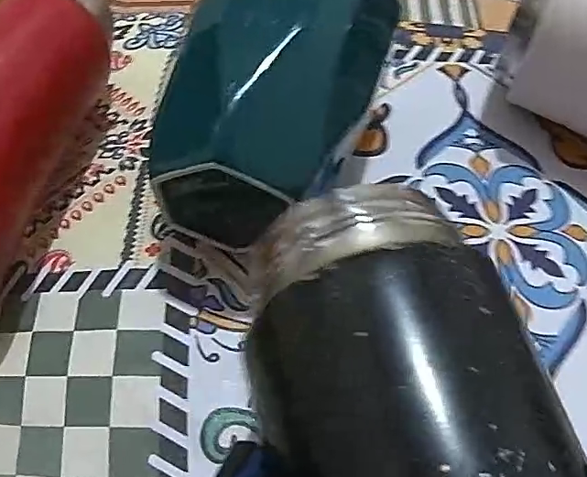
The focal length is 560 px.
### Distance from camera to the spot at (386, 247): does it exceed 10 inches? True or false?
False

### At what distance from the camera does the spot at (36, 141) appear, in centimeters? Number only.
16.4

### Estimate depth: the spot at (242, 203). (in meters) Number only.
0.148

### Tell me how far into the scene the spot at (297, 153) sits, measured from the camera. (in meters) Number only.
0.144

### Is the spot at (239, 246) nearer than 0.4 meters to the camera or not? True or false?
True

